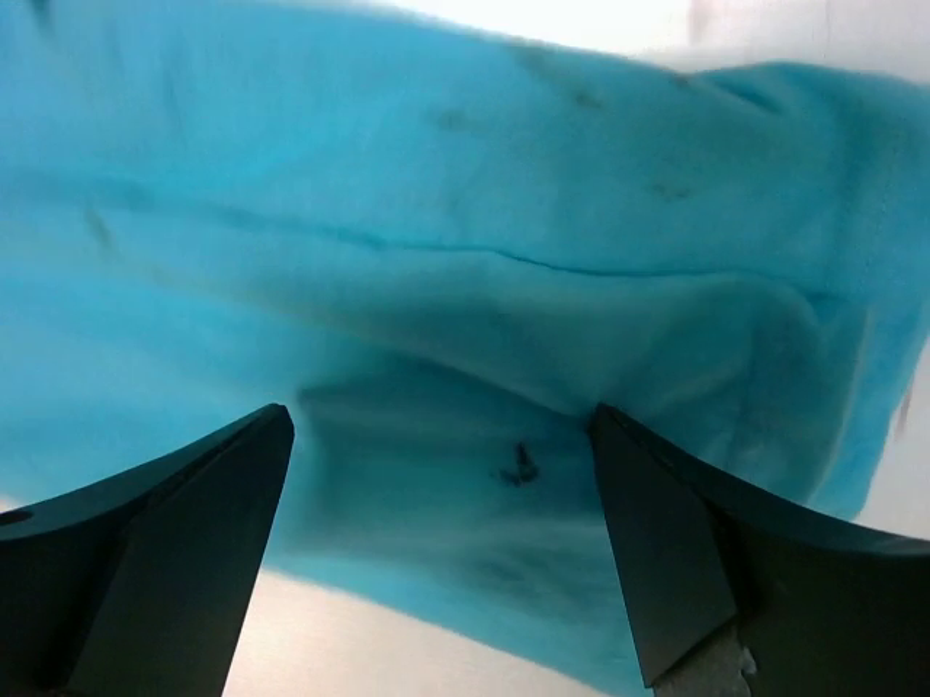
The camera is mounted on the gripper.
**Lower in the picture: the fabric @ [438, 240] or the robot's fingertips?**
the robot's fingertips

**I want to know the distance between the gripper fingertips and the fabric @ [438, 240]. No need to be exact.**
46mm

